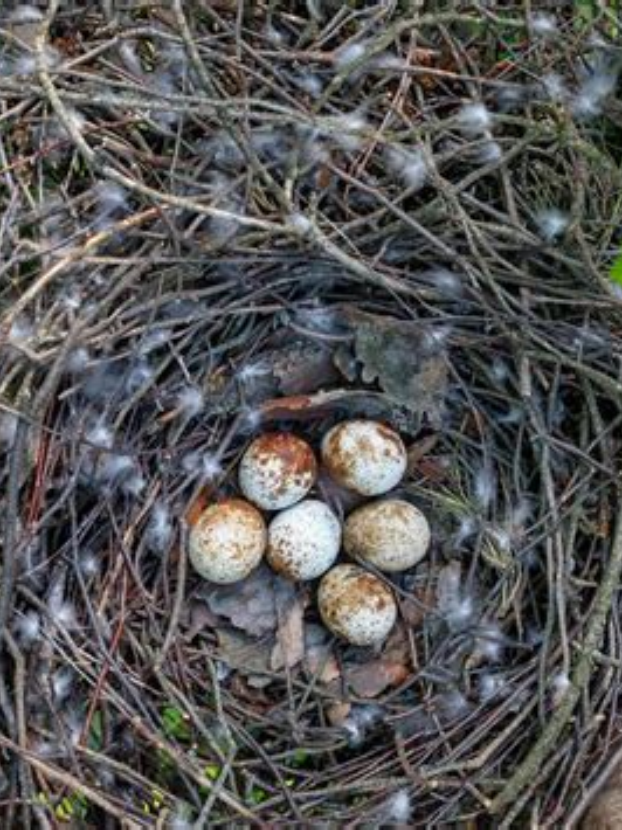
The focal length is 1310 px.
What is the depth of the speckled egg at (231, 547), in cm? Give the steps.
Edges: (227, 498), (227, 584)
Real size ≈ 3.9 cm
Size in pixels = 584 - 498 = 86 px
Distance = focal length · real size / size in pixels = 1310 · 3.9 / 86 = 59.4 cm
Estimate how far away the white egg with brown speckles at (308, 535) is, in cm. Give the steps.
Edges: (305, 499), (305, 581)
Real size ≈ 3.9 cm
Size in pixels = 581 - 499 = 82 px
Distance = focal length · real size / size in pixels = 1310 · 3.9 / 82 = 62.3 cm
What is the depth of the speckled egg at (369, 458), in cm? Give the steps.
Edges: (321, 458), (407, 458)
Real size ≈ 4.0 cm
Size in pixels = 407 - 321 = 86 px
Distance = focal length · real size / size in pixels = 1310 · 4.0 / 86 = 60.9 cm
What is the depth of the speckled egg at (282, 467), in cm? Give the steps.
Edges: (277, 432), (277, 511)
Real size ≈ 3.7 cm
Size in pixels = 511 - 432 = 79 px
Distance = focal length · real size / size in pixels = 1310 · 3.7 / 79 = 61.4 cm
